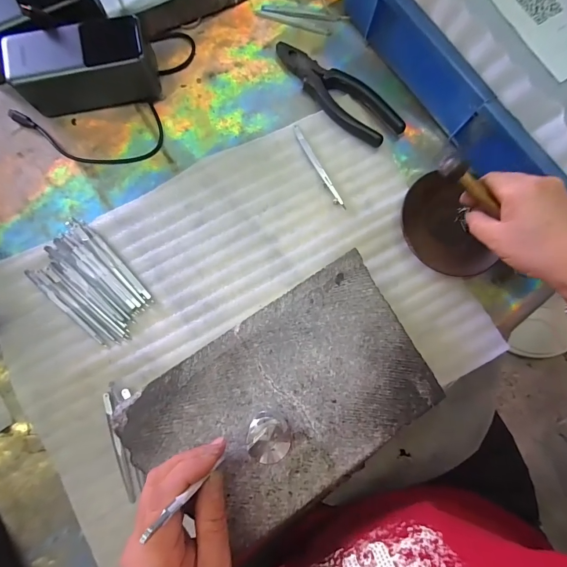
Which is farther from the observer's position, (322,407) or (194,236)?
(194,236)

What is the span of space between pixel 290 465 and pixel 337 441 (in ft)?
0.14

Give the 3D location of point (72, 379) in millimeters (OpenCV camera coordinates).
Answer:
(-200, 91, 322)

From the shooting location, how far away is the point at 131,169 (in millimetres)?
363

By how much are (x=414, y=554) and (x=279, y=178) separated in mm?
342

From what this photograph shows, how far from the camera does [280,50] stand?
38.5cm

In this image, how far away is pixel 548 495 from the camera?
2.914ft

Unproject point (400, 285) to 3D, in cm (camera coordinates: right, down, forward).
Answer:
(12.4, 0.3, 35.5)

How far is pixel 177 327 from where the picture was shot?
0.34 m

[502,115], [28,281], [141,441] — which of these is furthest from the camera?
[28,281]

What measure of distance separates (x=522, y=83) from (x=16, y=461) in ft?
2.27

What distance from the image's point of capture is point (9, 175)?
0.36 m

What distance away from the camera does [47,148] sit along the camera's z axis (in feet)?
1.18

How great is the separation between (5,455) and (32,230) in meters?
0.22

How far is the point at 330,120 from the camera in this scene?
14.88 inches

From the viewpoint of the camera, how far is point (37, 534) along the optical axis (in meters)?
0.31

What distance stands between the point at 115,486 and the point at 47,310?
179mm

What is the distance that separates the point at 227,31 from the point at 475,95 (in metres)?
0.28

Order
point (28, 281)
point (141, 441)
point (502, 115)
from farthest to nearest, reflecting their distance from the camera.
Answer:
point (28, 281) > point (502, 115) > point (141, 441)

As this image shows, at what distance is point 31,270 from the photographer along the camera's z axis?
0.34 meters

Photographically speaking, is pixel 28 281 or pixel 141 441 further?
pixel 28 281

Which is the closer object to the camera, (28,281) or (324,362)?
(324,362)

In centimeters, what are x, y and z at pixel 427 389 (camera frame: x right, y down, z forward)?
(12.4, 9.1, 28.8)
